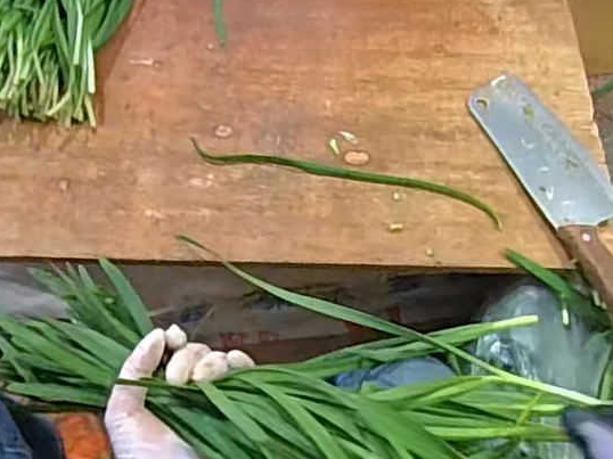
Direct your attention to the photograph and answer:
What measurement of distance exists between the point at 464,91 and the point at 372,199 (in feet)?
0.52

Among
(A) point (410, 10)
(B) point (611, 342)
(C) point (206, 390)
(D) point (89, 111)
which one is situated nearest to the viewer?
(C) point (206, 390)

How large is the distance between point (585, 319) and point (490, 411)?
22.5 centimetres

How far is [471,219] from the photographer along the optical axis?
59.7 cm

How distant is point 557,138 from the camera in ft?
2.07

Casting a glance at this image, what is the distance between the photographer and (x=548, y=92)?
665mm

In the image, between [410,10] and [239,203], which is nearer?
[239,203]

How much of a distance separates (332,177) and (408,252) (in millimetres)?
97

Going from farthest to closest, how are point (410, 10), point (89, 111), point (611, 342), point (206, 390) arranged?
point (410, 10)
point (89, 111)
point (611, 342)
point (206, 390)

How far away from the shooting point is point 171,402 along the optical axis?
17.11 inches

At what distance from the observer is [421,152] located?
2.074 ft

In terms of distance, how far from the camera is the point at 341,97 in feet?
2.16

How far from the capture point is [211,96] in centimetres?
65.9

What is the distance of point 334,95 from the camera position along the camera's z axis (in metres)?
0.66

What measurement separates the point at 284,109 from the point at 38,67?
0.751ft

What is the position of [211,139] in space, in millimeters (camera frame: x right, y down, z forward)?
(-89, -84, 636)

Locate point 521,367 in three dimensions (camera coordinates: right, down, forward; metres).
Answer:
(0.169, 0.108, 0.539)

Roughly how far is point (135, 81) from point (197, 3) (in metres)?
0.12

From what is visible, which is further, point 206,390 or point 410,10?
point 410,10

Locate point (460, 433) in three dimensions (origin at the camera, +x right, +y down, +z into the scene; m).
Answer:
(0.090, 0.118, 0.401)

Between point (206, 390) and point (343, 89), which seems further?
point (343, 89)

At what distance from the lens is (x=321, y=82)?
26.28 inches

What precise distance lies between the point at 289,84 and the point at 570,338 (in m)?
0.35
